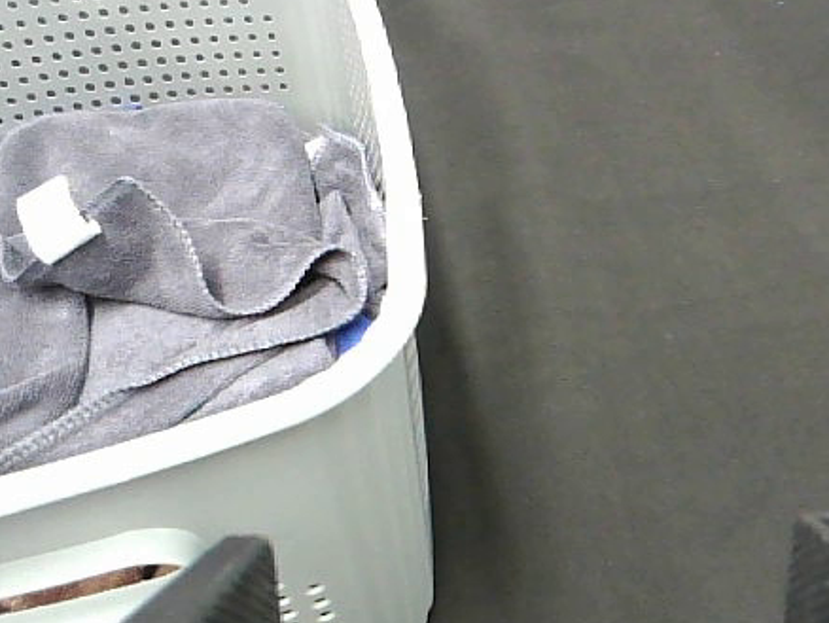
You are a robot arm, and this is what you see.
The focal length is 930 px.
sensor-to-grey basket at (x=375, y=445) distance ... 25.2 cm.
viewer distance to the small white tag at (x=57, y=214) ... 37.0 cm.
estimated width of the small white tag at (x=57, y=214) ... 2.5 cm.
